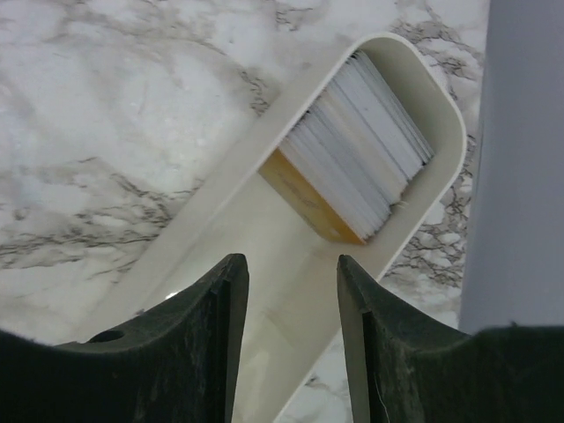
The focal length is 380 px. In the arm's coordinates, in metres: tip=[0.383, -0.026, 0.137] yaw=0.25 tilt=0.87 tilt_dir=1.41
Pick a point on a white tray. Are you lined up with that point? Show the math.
White tray: at (235, 218)
Where the gripper would land if it went straight down: (223, 227)
Offset right in the image ≈ 0.009 m
Offset up in the image ≈ 0.006 m
Image right, in the arm's axes = (cos(yaw), sin(yaw)) = (cos(0.25), sin(0.25)) = (0.969, 0.247)
Image up, in the arm's axes = (-sin(yaw), cos(yaw)) = (-0.247, 0.969)
Move = offset right · image right + offset up · image up = 0.009 · (0.969, 0.247) + 0.006 · (-0.247, 0.969) = (0.007, 0.008) m
Goal = tip + move = (0.383, -0.026) + (0.007, 0.008) = (0.390, -0.018) m
Length of the move = √(0.007² + 0.008²) = 0.011 m
Lined up (within 0.02 m)? 0.011 < 0.02, so yes
